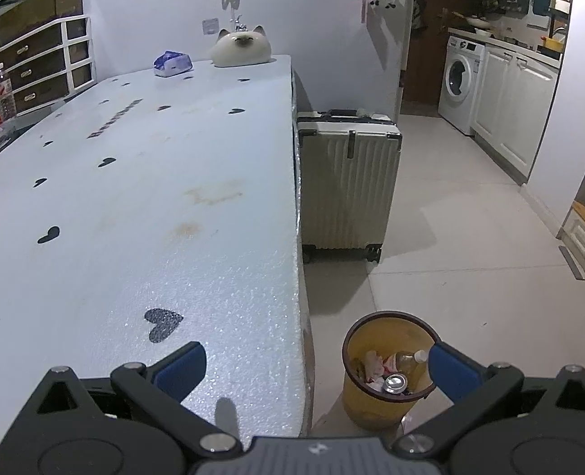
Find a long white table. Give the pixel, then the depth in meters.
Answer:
(137,209), 0.299 meters

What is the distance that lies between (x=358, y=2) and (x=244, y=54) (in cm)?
44.5

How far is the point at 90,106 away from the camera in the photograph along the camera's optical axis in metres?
0.702

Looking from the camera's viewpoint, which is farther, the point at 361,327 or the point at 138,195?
the point at 361,327

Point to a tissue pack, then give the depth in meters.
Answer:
(172, 63), 0.838 meters

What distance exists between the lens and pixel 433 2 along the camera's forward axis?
2.407 metres

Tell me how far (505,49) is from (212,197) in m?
2.452

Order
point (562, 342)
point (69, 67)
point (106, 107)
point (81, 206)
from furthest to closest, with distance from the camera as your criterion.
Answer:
point (562, 342) → point (69, 67) → point (106, 107) → point (81, 206)

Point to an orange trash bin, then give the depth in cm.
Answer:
(362,407), 72.9 cm

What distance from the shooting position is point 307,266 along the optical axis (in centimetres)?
130.1

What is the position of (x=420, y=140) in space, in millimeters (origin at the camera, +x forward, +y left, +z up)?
(2354, -953, 753)

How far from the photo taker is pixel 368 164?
1064 millimetres

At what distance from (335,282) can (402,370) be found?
0.493 m

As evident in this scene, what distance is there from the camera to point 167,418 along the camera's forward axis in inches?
2.66

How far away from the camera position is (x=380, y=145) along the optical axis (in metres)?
1.018

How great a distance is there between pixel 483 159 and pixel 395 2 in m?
1.692

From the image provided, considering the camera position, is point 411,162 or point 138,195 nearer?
point 138,195

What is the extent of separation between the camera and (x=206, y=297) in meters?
0.211

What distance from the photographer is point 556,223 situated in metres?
1.434

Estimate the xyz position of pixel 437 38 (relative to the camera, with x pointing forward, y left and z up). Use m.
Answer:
(2.626, -1.345, 1.979)
